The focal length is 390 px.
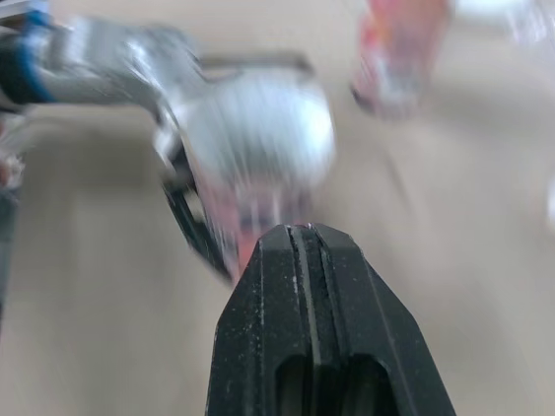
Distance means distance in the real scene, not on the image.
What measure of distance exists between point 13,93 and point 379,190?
30.4 centimetres

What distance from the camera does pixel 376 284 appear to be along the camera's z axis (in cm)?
7.0

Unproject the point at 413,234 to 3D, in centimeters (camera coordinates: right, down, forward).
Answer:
(10.3, 2.0, 29.7)

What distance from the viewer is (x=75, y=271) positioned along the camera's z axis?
0.947 ft

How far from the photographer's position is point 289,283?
0.067 meters

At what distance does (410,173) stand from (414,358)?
0.290m

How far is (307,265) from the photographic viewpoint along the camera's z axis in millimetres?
71

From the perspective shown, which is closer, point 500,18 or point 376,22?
point 376,22

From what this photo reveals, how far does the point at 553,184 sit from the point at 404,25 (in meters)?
0.178

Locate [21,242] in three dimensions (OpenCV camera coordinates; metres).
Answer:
(-0.212, 0.028, 0.312)

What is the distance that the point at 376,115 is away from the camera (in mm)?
367

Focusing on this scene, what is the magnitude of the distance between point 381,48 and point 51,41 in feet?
0.856

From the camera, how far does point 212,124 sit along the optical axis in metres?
0.196

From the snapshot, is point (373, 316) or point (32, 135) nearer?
point (373, 316)

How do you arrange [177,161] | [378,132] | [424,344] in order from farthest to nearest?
1. [378,132]
2. [177,161]
3. [424,344]

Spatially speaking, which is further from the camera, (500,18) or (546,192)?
(500,18)

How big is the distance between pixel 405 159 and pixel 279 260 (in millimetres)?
294

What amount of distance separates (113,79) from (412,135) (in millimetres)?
254

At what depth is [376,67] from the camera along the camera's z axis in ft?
1.118

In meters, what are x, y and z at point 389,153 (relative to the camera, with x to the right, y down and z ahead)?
(0.098, -0.048, 0.342)

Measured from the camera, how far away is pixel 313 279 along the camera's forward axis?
69 millimetres

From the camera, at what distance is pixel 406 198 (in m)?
0.316

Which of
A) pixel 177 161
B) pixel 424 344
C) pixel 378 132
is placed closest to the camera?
pixel 424 344
